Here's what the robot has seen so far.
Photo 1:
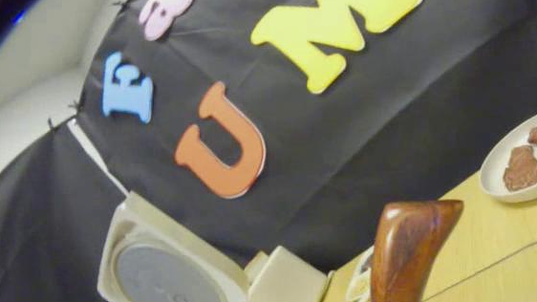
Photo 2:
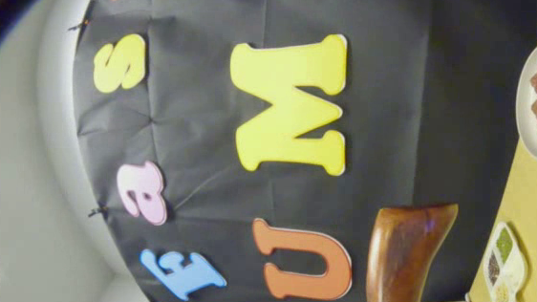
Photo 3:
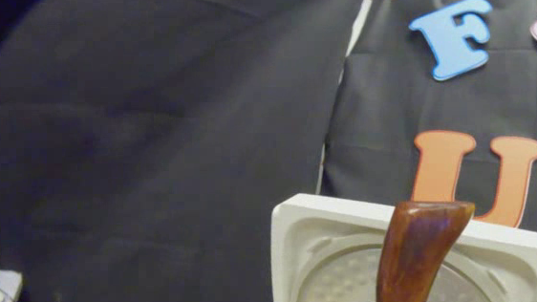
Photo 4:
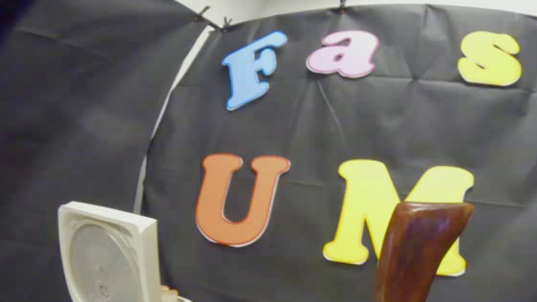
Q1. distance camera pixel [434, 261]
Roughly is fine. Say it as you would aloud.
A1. eighty-five millimetres

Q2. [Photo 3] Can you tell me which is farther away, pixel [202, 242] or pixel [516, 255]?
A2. pixel [202, 242]

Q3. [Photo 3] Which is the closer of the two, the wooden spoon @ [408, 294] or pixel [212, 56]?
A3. the wooden spoon @ [408, 294]

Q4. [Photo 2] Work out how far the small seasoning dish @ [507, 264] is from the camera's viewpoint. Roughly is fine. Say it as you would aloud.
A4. four hundred fourteen millimetres

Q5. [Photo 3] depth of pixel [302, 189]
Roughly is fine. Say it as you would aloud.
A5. seven hundred eighty-four millimetres

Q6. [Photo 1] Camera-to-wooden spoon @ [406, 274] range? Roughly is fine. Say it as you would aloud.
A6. eighty-two millimetres

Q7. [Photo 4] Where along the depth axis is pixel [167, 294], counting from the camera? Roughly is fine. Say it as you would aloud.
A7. six hundred seventy-two millimetres

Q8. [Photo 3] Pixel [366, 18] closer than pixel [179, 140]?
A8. no

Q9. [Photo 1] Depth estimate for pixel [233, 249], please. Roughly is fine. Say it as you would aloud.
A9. nine hundred twenty-six millimetres

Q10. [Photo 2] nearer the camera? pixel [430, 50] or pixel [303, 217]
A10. pixel [430, 50]

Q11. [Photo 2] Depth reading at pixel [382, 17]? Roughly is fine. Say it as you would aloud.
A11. five hundred forty-five millimetres

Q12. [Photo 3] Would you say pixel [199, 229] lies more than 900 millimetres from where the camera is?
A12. no

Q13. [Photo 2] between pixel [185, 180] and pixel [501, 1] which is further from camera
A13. pixel [185, 180]

